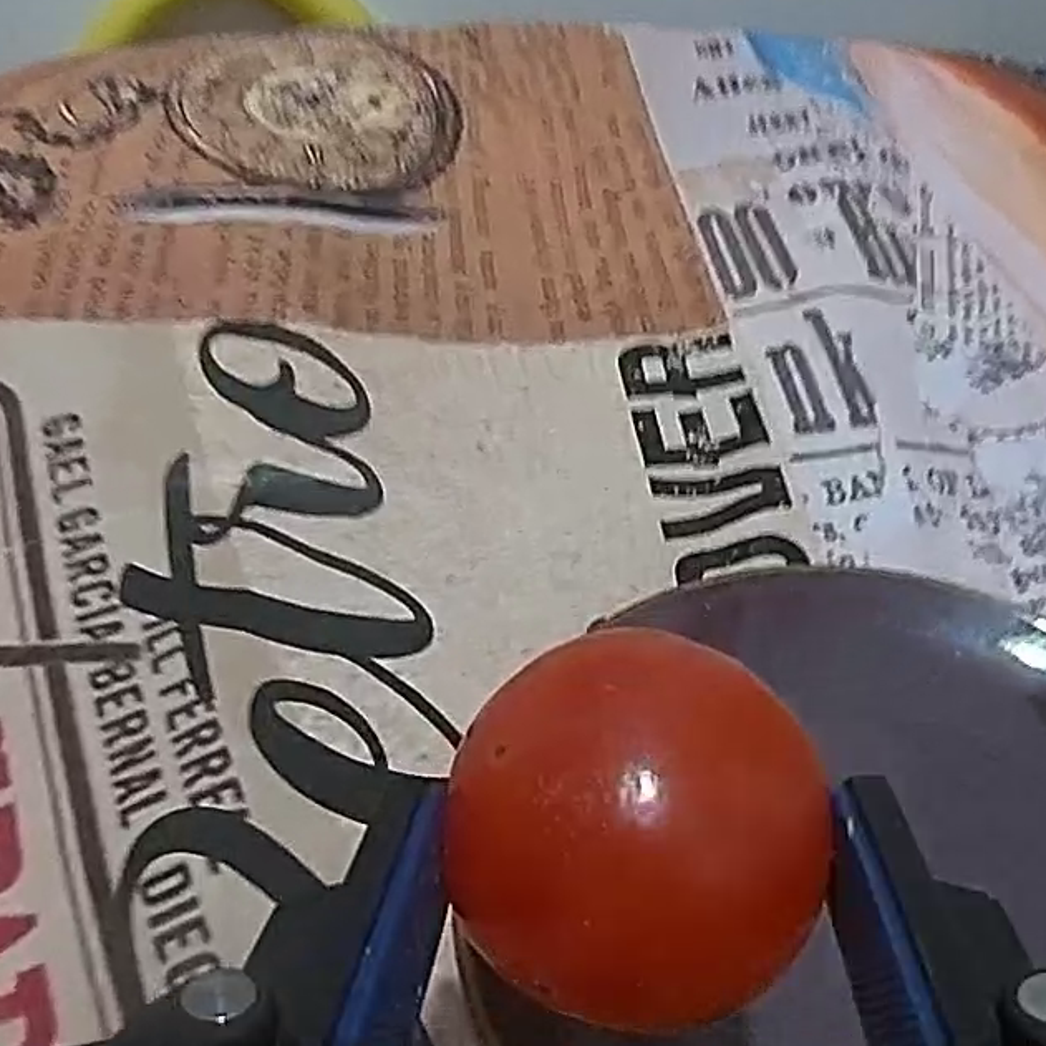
the red tomato @ column 644, row 823 camera range (centimetres): 10.0
breadth of the red tomato @ column 644, row 823 (centimetres): 4.4
depth to the printed tablecloth @ column 12, row 534 (centimetres): 25.7
